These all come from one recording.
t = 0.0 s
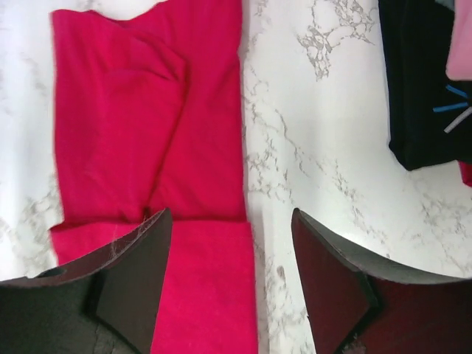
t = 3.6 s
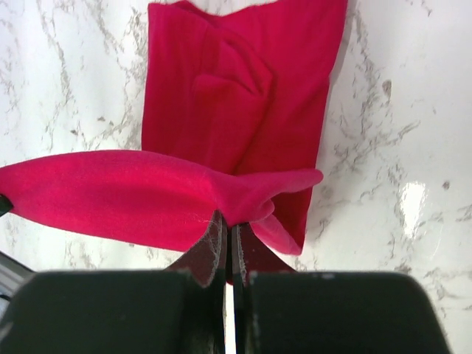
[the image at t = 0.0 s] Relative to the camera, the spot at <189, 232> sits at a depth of 11.2 inches.
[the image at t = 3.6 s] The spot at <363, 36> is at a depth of 9.8 inches.
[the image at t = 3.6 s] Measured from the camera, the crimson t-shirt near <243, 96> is 11.8 inches away.
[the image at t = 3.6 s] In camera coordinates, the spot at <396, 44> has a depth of 9.4 inches.
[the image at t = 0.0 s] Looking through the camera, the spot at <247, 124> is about 11.1 inches away.
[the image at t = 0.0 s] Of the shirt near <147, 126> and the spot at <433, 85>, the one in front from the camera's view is the spot at <433, 85>.
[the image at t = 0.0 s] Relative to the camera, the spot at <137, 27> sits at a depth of 12.0 inches.
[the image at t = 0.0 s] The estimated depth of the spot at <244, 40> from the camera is 11.1 inches.
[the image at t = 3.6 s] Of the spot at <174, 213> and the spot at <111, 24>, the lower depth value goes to the spot at <174, 213>.
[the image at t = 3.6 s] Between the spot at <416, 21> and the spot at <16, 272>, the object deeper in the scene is the spot at <16, 272>.
